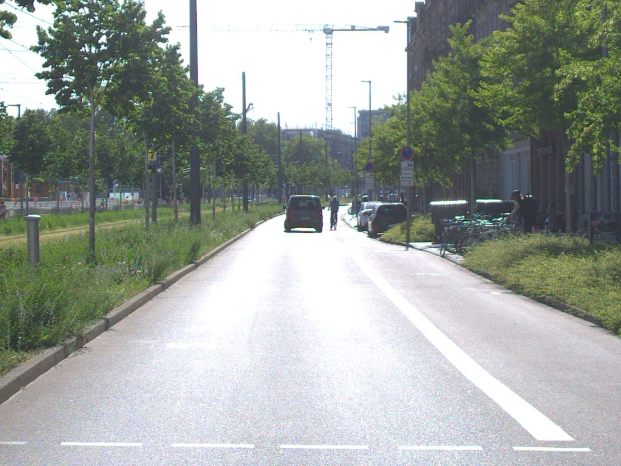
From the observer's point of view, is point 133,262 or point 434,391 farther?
point 133,262

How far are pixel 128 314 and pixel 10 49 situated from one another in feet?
12.1

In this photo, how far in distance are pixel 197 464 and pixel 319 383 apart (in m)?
4.12

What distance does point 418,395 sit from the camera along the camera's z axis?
12.5 metres

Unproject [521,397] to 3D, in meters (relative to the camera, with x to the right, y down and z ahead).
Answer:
(1.71, 1.32, 12.36)

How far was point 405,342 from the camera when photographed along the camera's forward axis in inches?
671

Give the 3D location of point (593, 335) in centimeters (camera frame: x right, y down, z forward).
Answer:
(345, 124, 1870)

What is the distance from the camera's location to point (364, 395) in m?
12.2

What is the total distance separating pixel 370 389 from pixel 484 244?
2681 cm

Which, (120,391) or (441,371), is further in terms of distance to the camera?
(441,371)

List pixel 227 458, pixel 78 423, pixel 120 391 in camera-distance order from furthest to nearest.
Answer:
pixel 120 391, pixel 78 423, pixel 227 458

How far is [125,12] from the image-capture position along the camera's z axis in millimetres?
26058

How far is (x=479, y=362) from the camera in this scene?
15.2m

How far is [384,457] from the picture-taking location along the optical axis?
30.6 feet

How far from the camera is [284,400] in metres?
12.0

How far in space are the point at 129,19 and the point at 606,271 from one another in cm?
894

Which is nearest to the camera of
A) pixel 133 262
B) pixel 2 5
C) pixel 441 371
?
pixel 441 371

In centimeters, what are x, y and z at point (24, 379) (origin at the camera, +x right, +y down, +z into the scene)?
(-225, 115, 1207)

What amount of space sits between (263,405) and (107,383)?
185 centimetres

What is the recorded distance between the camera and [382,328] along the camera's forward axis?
19002mm

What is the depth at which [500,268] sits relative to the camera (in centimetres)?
3235

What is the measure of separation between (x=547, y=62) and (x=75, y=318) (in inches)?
842

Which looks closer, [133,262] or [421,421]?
[421,421]
